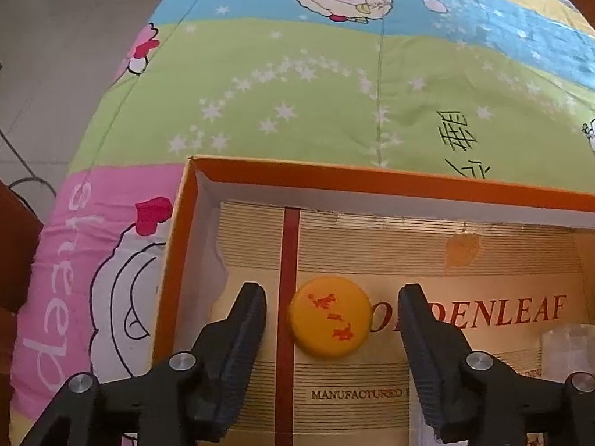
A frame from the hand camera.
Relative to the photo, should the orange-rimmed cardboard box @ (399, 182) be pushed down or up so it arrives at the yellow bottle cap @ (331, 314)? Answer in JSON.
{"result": "down"}
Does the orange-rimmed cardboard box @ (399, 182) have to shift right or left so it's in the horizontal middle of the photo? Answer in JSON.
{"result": "left"}
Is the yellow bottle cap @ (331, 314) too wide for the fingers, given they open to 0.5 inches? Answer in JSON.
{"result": true}
